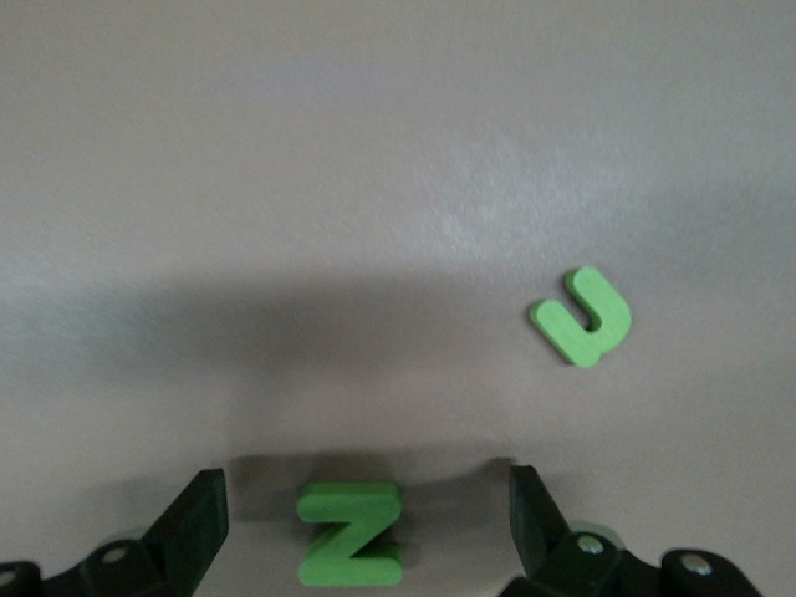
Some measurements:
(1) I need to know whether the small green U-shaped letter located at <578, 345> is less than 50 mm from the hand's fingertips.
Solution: no
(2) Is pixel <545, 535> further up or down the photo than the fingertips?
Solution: down
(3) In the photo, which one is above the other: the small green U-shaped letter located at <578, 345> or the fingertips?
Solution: the small green U-shaped letter located at <578, 345>
